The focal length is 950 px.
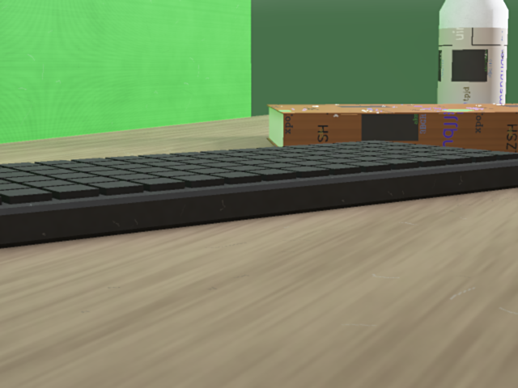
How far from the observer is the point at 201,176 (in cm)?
39.4

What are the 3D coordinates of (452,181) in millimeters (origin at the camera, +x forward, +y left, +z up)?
(458, -93, 6)

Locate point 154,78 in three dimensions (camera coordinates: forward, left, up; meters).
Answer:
(1.111, 0.123, 0.135)

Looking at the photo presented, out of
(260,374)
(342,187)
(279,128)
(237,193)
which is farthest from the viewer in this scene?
(279,128)

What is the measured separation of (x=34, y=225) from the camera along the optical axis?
332 mm

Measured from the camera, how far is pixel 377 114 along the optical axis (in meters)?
0.68

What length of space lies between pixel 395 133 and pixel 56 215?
38.7 centimetres

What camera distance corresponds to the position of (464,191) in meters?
0.47

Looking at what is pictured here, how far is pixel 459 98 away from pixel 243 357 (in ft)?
2.28

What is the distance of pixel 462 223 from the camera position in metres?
0.38

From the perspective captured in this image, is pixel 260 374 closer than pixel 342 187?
Yes

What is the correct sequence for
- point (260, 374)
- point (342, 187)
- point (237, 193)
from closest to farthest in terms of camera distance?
1. point (260, 374)
2. point (237, 193)
3. point (342, 187)

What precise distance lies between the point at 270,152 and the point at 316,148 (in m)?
0.04

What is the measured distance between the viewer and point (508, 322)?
0.23 m

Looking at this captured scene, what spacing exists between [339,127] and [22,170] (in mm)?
306

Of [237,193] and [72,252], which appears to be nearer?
[72,252]

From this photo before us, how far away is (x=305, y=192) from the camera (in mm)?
404

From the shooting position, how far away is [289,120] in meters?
0.67

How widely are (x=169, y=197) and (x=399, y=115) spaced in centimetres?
34.7

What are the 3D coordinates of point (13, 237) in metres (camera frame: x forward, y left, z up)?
(0.327, 0.085, -0.015)

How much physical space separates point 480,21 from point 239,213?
0.54 meters

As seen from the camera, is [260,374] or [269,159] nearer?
[260,374]

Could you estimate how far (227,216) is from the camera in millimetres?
380
